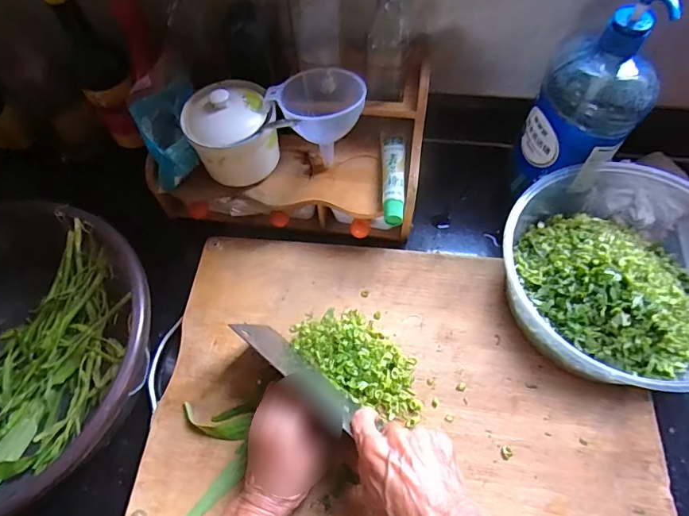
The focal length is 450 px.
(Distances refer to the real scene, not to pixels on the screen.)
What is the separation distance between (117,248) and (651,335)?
0.53 metres

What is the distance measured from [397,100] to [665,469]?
1.516 feet

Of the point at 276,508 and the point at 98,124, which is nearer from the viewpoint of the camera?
the point at 276,508

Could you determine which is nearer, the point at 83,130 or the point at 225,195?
the point at 225,195

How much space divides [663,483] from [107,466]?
0.53 metres

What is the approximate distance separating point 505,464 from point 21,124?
2.384 feet

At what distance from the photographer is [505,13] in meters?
0.51

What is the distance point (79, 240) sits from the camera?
0.47 meters

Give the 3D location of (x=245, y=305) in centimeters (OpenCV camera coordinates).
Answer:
(-11.5, 5.5, 51.7)

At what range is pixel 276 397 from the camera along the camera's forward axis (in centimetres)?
41.6

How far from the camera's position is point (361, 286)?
522mm

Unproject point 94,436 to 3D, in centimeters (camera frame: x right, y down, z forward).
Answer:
(-20.5, 14.6, 36.1)

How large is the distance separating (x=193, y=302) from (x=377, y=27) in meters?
0.36

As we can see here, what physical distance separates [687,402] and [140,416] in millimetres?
562

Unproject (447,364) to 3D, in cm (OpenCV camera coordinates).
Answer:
(10.8, 11.3, 47.7)

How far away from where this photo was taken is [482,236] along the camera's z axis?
0.58m

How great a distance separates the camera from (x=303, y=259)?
54.3 centimetres

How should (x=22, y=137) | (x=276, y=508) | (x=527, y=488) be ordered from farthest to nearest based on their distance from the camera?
(x=22, y=137), (x=527, y=488), (x=276, y=508)

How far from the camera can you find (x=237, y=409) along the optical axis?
0.45 m

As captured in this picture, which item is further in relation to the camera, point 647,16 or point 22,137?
point 22,137

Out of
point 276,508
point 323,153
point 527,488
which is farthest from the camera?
point 323,153

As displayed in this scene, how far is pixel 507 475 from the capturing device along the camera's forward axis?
16.70 inches

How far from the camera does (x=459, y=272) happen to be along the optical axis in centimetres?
52.3
